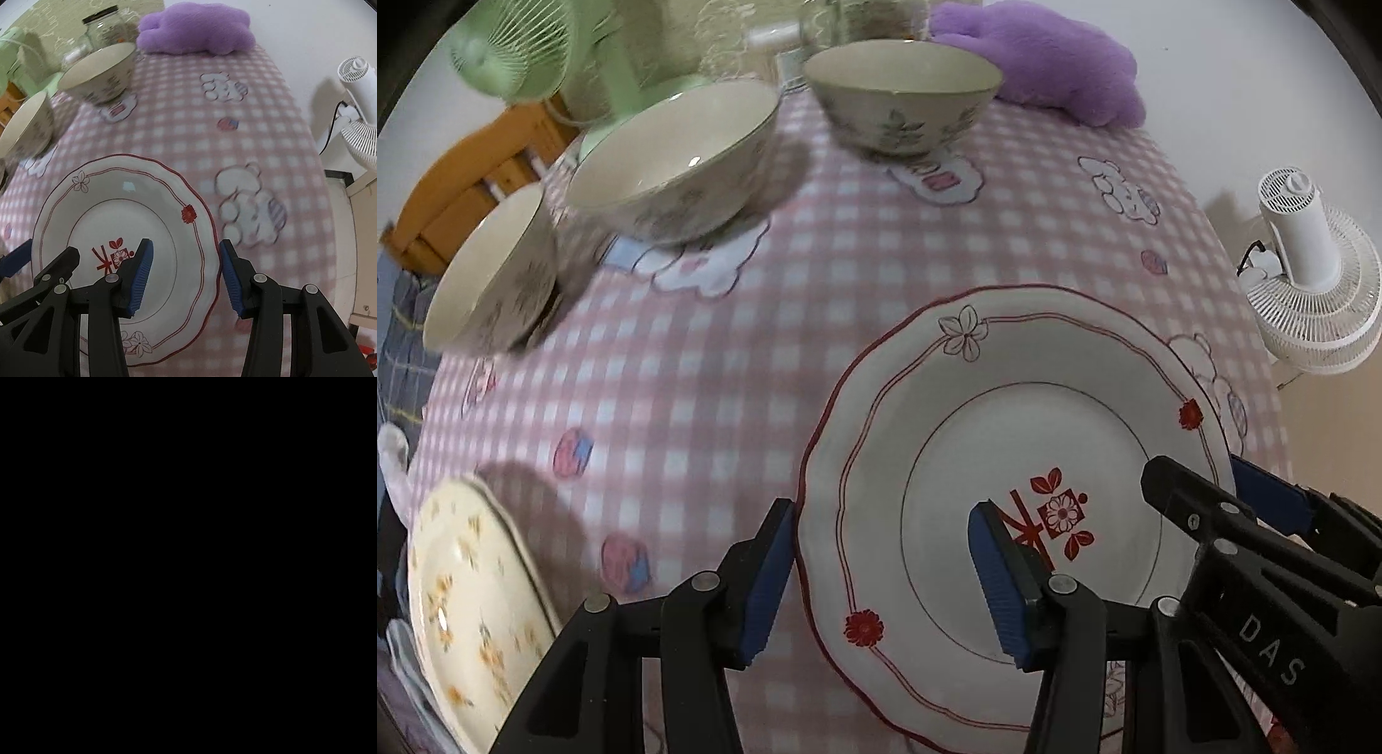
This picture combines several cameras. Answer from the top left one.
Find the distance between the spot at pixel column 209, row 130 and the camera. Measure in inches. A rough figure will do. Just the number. 7
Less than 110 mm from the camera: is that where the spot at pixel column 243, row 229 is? no
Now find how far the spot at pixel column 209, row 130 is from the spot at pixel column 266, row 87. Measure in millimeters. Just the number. 131
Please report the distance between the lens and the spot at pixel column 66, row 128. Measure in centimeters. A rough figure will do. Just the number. 23
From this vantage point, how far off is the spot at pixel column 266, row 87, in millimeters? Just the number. 217
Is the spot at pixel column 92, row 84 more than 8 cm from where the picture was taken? yes
